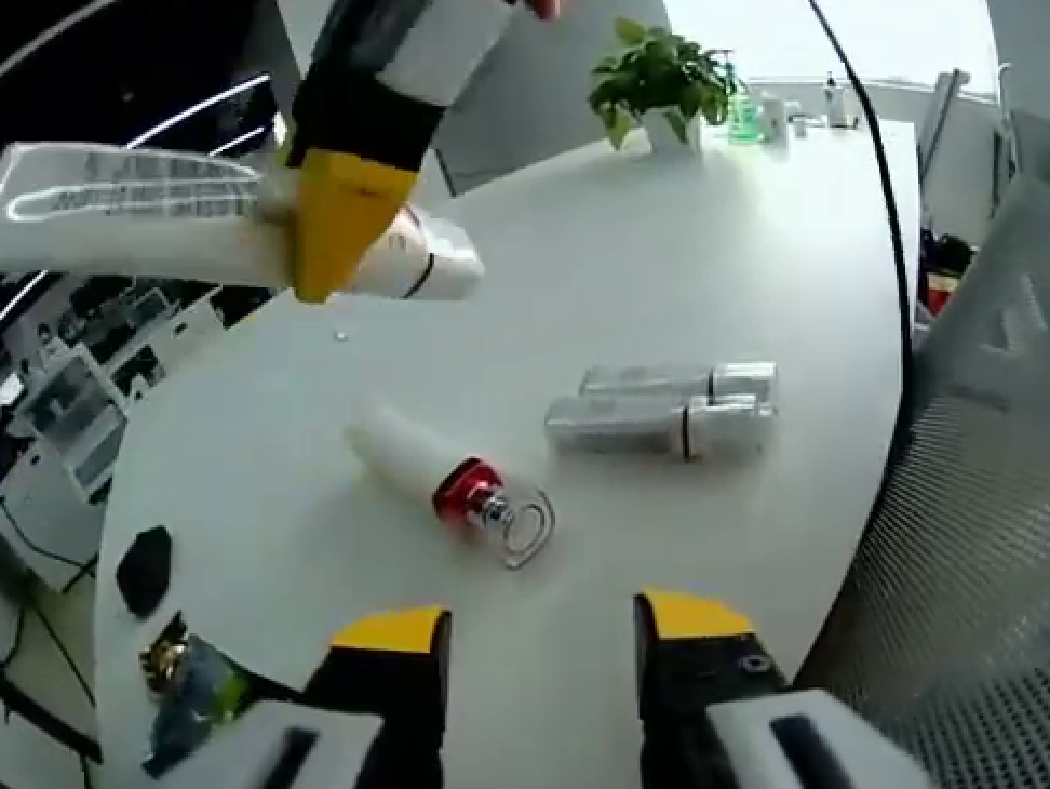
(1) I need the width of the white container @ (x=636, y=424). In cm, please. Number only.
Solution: 3.1
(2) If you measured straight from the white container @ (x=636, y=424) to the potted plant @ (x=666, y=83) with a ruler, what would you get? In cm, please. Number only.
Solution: 96.8
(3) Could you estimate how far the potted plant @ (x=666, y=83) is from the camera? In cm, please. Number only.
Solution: 84.4
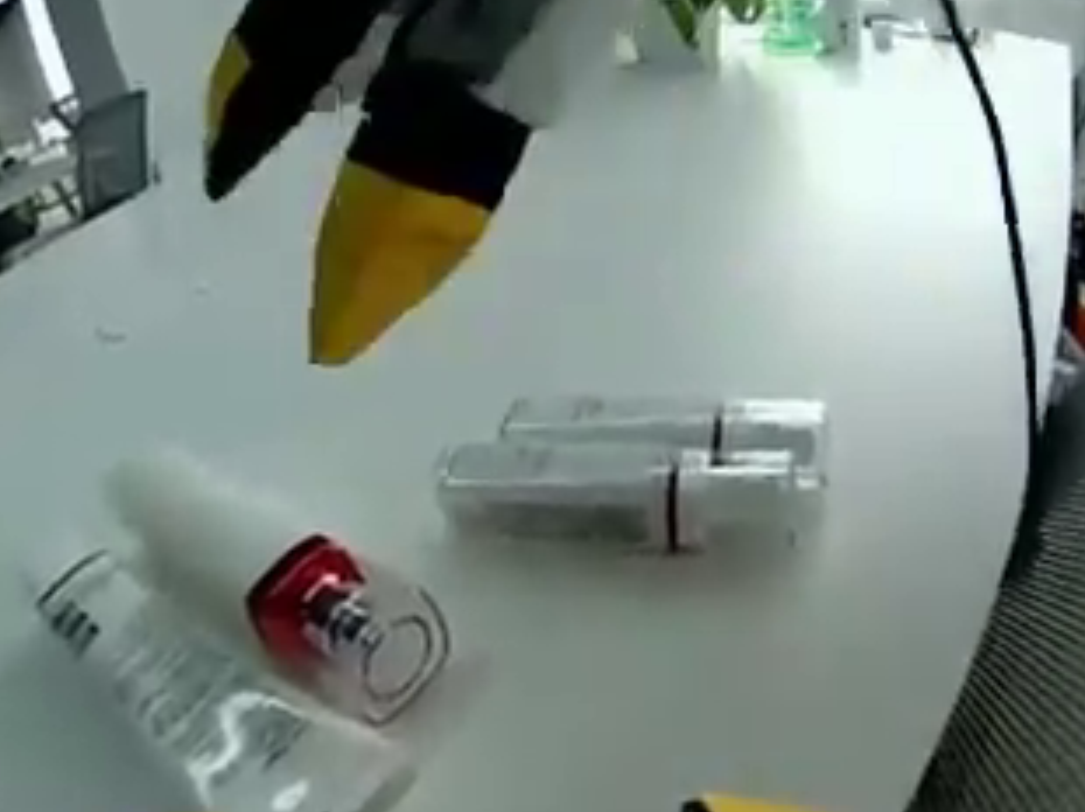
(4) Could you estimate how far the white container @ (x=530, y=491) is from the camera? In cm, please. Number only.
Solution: 24.8
